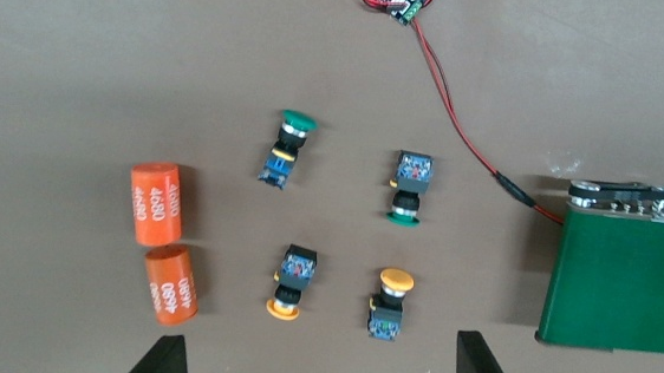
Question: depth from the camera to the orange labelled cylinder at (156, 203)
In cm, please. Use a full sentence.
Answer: The distance between the lens and the orange labelled cylinder at (156, 203) is 47.2 centimeters.

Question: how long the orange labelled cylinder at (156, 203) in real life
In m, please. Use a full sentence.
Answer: A ruler laid along the orange labelled cylinder at (156, 203) would read about 0.088 meters.

